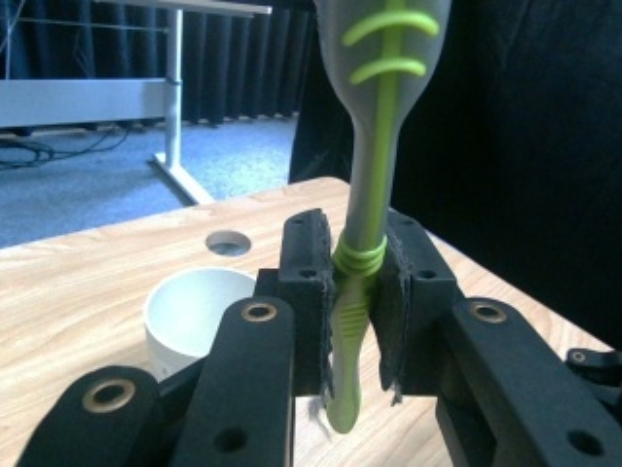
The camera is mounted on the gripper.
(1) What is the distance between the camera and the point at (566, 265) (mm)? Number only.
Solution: 1122
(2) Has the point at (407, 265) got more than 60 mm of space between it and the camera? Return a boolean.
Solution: true
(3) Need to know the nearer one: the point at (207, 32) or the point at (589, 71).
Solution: point at (589, 71)
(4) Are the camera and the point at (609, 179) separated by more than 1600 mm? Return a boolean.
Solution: false
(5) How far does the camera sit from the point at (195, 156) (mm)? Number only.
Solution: 2075
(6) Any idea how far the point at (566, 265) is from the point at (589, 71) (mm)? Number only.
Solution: 489
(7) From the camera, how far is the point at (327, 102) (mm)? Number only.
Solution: 1362
